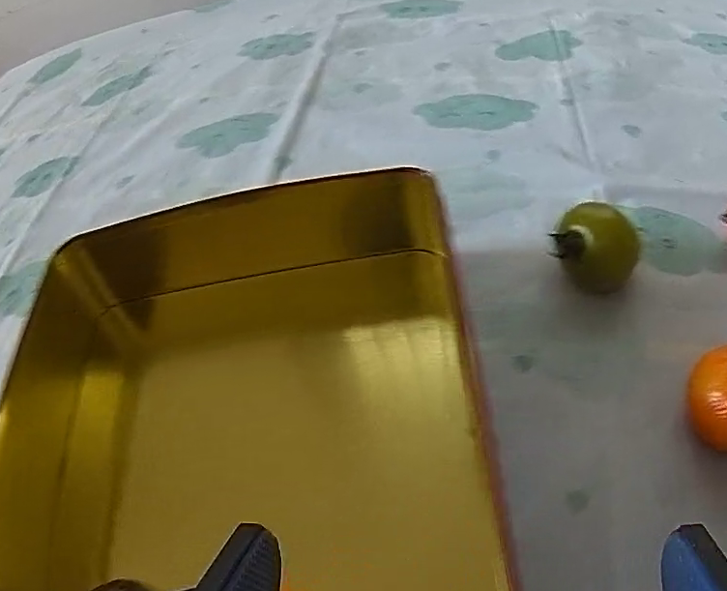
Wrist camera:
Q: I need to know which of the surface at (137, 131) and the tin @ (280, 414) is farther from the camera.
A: surface at (137, 131)
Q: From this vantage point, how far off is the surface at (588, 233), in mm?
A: 223
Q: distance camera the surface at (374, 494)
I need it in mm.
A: 199
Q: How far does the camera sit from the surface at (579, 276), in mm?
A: 230
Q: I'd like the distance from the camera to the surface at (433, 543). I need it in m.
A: 0.183
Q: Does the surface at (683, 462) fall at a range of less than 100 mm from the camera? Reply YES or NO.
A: NO
